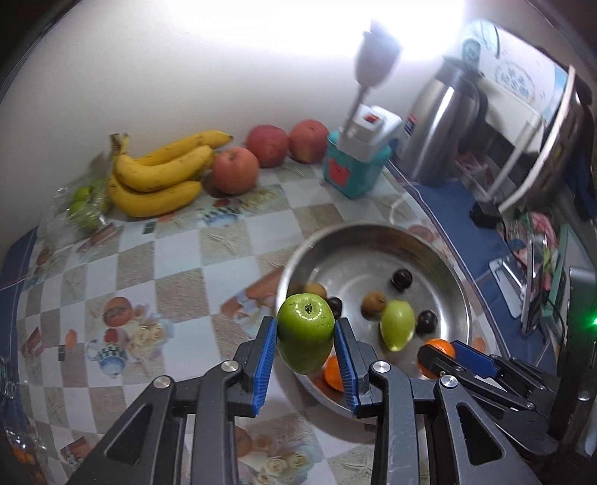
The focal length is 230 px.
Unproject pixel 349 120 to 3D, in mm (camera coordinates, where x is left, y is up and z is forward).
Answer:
(-45, 135, 185)

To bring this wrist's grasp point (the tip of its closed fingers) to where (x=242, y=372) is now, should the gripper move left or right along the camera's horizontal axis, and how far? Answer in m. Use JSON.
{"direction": "left", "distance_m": 0.022}

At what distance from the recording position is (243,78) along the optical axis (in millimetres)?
291

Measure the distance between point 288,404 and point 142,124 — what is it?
0.48 metres

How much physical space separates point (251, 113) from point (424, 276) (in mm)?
397

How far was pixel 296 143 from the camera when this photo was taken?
0.35 m

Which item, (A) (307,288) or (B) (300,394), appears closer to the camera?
(B) (300,394)

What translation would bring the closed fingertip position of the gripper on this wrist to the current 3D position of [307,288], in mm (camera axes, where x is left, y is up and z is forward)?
(-6, 8, 112)

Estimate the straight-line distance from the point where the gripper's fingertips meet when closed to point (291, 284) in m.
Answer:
0.10

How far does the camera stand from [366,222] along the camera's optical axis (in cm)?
27.8

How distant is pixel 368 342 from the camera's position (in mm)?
236

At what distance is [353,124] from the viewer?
0.741 feet

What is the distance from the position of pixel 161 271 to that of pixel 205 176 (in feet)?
0.62

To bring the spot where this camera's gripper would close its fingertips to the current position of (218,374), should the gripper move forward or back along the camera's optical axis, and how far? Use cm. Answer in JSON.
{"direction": "back", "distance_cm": 5.7}

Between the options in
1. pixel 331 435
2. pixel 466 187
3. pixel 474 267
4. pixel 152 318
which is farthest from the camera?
pixel 466 187

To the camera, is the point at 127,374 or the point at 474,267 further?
the point at 474,267

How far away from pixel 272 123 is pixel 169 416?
456 millimetres

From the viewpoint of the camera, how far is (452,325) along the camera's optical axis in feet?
0.78

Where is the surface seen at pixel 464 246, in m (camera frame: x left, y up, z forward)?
(-0.280, 0.027, 0.325)

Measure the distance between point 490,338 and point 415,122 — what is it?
15.29 inches

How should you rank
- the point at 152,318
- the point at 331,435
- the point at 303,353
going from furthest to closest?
the point at 152,318, the point at 331,435, the point at 303,353

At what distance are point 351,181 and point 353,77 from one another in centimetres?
25.6

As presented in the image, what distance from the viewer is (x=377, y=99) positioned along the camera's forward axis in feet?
1.29

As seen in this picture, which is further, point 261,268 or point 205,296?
point 261,268

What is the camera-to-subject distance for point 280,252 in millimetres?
283

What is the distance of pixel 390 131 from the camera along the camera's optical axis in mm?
259

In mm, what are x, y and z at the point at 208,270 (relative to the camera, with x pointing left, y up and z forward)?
(112, -10, 259)
